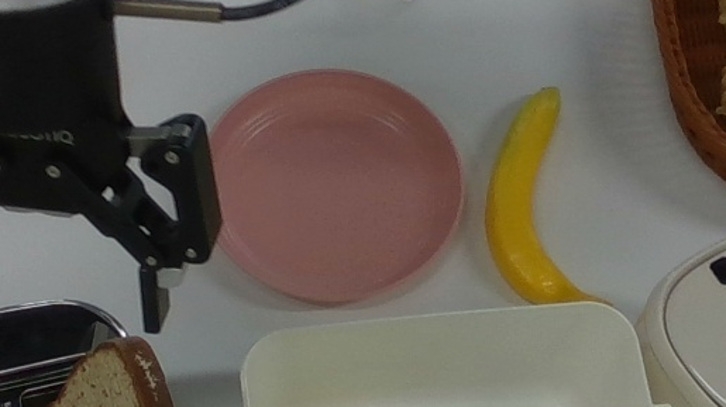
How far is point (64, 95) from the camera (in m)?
0.475
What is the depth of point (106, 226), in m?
0.524
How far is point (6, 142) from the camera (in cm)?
51.3
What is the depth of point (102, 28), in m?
0.479
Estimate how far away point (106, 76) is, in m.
0.491
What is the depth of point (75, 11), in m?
0.464
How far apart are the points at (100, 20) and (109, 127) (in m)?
0.044
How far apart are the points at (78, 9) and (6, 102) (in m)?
0.044
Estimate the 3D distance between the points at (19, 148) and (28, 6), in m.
0.075
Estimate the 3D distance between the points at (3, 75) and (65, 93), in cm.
2.4
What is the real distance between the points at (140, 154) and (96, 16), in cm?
6.4
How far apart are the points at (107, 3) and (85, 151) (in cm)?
6.1
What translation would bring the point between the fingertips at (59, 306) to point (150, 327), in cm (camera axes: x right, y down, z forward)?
4.4, 1.0, -1.6
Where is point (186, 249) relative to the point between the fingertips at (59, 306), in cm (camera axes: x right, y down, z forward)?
6.4, -2.4, -5.1
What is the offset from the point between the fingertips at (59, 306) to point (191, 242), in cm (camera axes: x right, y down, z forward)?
6.6, -2.7, -5.3
